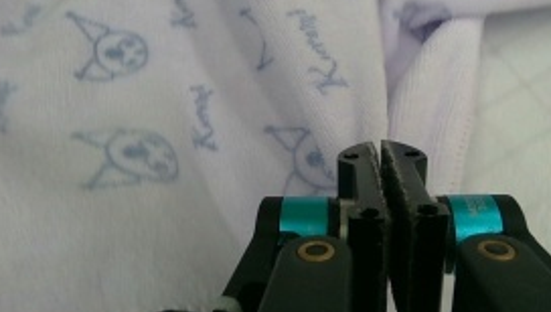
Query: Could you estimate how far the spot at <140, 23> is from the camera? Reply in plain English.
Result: The spot at <140, 23> appears at a camera distance of 181 millimeters.
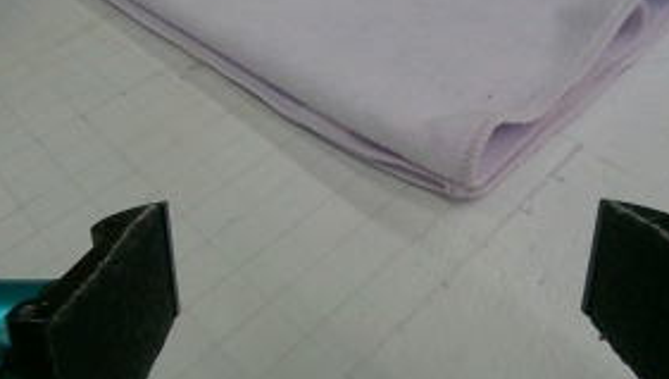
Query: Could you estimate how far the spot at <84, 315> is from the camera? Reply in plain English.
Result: The spot at <84, 315> appears at a camera distance of 68 millimeters.
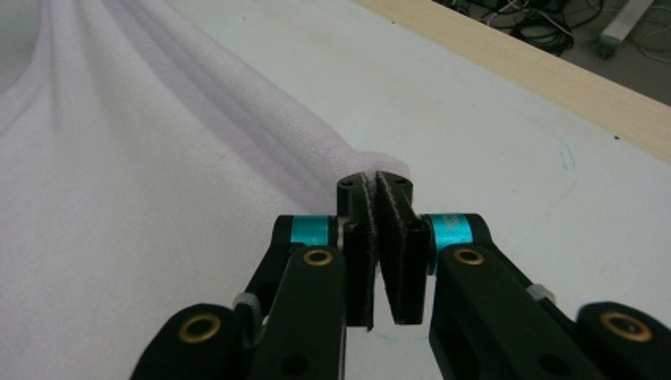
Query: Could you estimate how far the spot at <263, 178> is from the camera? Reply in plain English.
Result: The spot at <263, 178> appears at a camera distance of 224 millimeters.
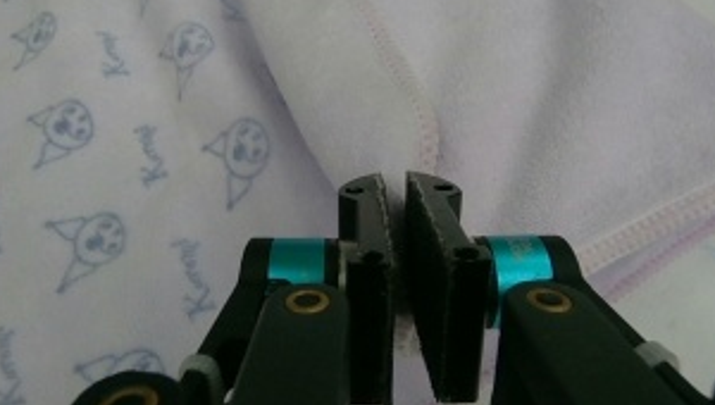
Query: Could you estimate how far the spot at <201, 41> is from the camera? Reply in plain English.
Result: The spot at <201, 41> appears at a camera distance of 206 millimeters.
